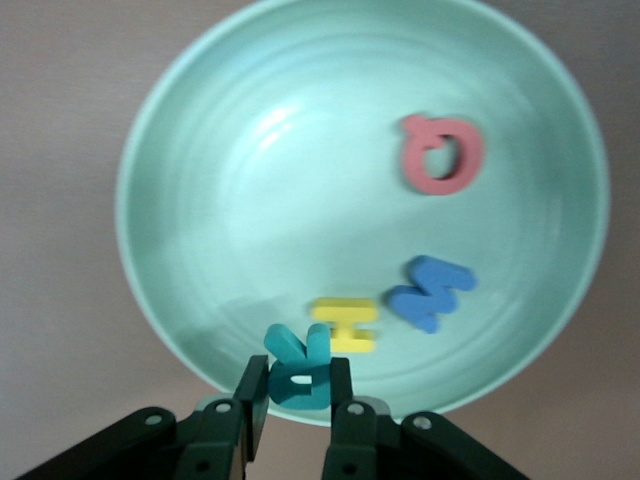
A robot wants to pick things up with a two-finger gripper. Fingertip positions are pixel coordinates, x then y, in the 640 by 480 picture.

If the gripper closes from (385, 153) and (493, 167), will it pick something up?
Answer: Yes

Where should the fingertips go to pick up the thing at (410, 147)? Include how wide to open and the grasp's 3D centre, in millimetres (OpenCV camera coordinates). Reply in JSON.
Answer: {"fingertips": [[430, 204], [451, 103]], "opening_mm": 43, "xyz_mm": [50, -38, 165]}

